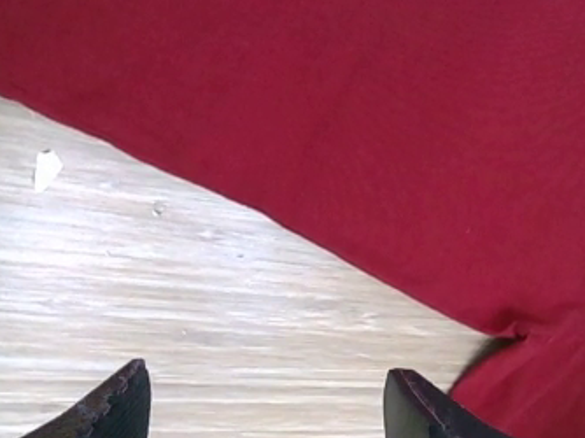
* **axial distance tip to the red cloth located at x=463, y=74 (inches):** 7.5
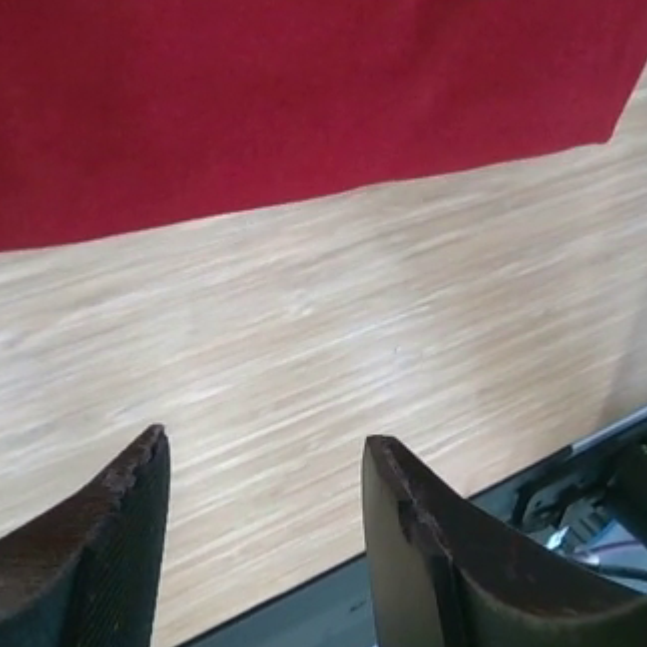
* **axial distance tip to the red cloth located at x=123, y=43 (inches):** 3.9
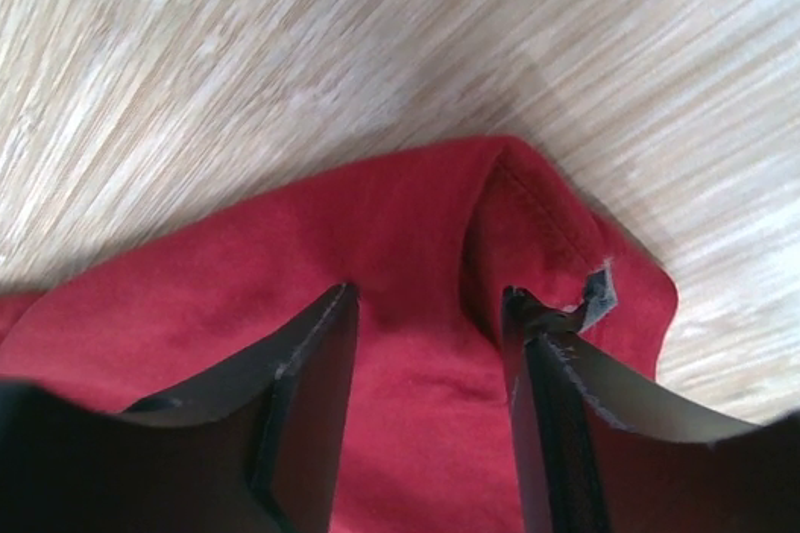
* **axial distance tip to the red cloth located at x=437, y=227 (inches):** 0.5
